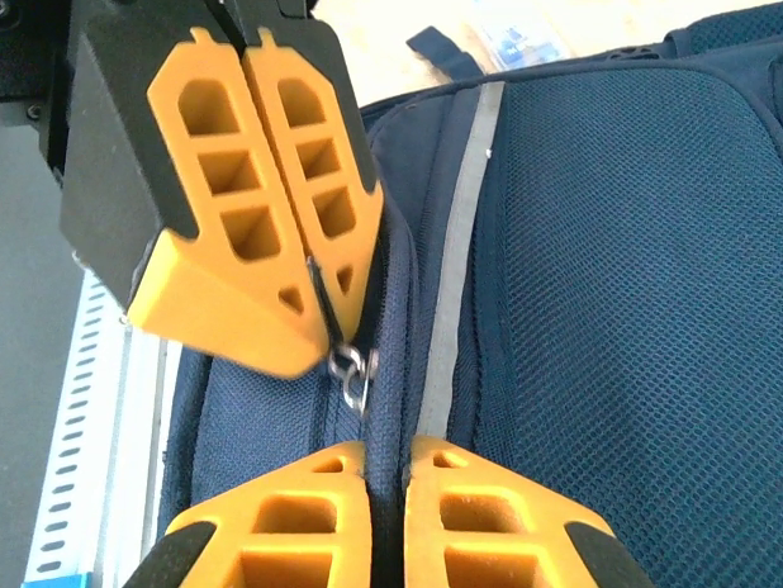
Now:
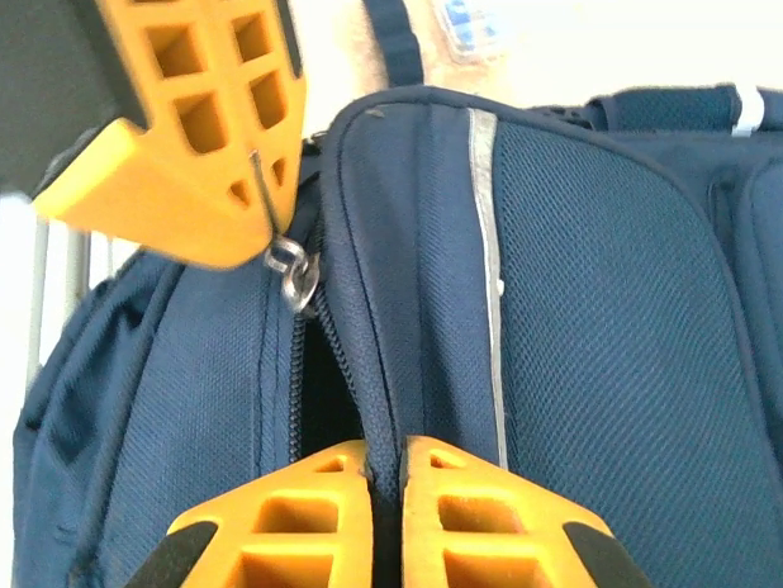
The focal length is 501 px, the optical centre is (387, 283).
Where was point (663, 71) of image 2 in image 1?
hidden
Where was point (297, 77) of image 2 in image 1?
moved
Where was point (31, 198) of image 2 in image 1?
moved
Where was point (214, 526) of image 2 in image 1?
on the gripper
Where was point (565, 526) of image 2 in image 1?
on the gripper
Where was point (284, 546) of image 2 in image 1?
on the gripper
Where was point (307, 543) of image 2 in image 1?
on the gripper
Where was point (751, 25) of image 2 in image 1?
out of view
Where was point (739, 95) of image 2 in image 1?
out of view
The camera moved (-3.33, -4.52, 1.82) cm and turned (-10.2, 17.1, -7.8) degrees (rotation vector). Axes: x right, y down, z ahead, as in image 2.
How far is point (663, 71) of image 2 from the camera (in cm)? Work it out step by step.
Same point in image 1: hidden, so can't triangulate
Estimated depth ≈ 30.8 cm
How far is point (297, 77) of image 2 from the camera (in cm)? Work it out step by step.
Same point in image 1: it moved, so can't triangulate
Estimated depth ≈ 11.0 cm
